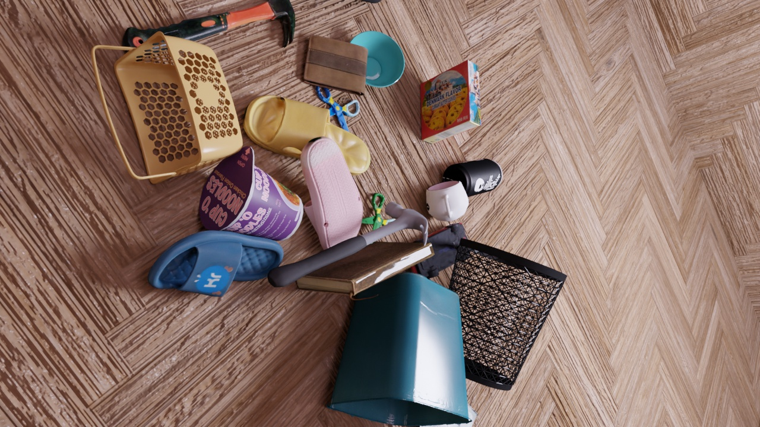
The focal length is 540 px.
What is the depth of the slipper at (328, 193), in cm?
95.0
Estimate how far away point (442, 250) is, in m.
1.12
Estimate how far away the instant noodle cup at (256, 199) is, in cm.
84.3
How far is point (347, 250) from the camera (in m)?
0.89
